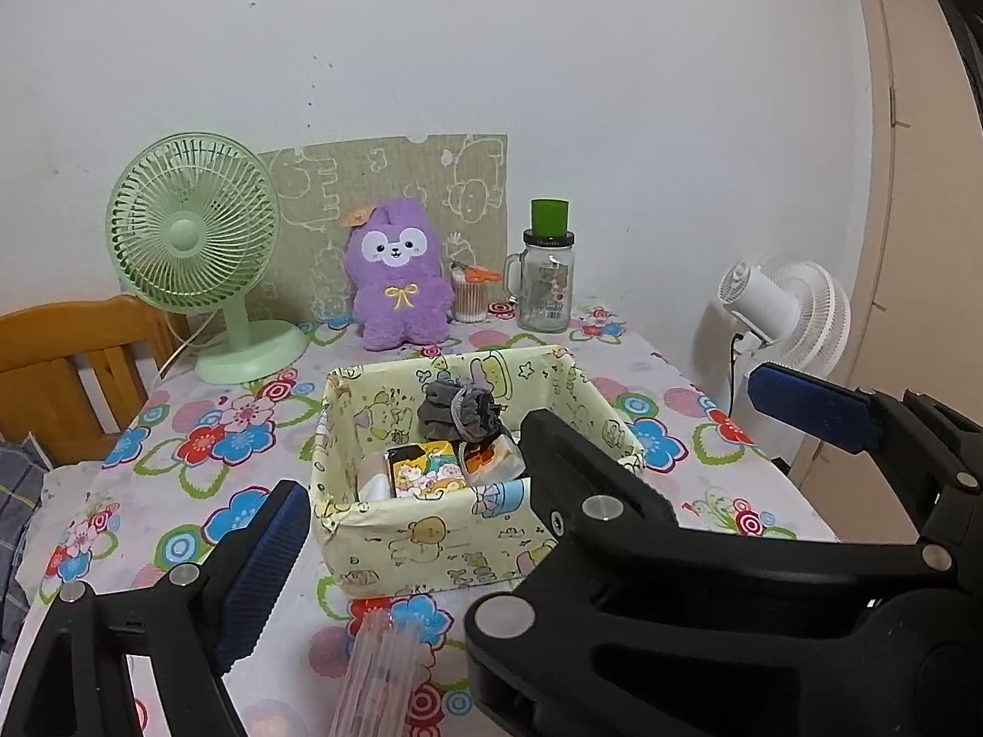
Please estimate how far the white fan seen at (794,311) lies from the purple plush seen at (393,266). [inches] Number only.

28.1

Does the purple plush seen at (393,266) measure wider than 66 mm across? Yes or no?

Yes.

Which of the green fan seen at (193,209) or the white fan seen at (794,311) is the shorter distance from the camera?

green fan

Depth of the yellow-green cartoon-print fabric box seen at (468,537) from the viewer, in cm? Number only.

23.2

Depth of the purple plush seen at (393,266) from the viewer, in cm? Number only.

56.7

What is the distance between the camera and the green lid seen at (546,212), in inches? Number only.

21.4

